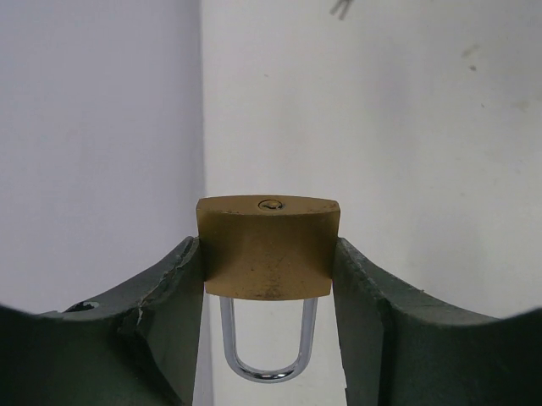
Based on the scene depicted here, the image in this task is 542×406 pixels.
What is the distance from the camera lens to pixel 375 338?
8.1 cm

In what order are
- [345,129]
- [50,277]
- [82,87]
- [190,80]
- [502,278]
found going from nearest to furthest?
[502,278]
[345,129]
[50,277]
[82,87]
[190,80]

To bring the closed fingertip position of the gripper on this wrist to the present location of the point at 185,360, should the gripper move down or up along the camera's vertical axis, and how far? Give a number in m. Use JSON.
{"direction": "down", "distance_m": 0.029}

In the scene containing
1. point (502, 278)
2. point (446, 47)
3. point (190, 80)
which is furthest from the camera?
point (190, 80)

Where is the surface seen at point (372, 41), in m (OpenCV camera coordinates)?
(0.112, -0.182, 0.365)

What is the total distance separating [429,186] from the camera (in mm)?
313

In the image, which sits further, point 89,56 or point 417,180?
point 89,56

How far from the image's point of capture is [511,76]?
26.6cm

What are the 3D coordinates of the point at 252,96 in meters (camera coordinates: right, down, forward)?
(-0.030, -0.176, 0.528)

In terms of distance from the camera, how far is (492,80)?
0.28 meters

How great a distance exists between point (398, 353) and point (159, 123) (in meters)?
0.63

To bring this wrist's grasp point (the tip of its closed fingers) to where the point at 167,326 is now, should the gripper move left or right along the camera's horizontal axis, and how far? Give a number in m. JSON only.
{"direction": "left", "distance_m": 0.027}

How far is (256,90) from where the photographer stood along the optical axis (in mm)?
521

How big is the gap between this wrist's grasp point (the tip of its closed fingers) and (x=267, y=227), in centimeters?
3.2

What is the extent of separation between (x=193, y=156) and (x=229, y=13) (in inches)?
10.60

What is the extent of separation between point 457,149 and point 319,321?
25.0 centimetres

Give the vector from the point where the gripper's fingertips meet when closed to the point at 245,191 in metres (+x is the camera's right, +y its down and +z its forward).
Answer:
(-0.042, -0.042, 0.385)

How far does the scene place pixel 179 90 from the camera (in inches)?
25.88

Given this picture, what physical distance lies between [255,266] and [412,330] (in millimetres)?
70

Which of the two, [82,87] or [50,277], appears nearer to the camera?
[50,277]

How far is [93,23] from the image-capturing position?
568mm

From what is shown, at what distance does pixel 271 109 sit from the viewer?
491mm

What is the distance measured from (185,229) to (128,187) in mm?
129

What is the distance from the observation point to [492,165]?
27.4cm

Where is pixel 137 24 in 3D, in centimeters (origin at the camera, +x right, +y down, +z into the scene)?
(-25.2, -34.2, 61.8)

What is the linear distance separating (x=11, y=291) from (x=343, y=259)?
521mm

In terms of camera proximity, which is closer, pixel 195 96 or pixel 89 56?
pixel 89 56
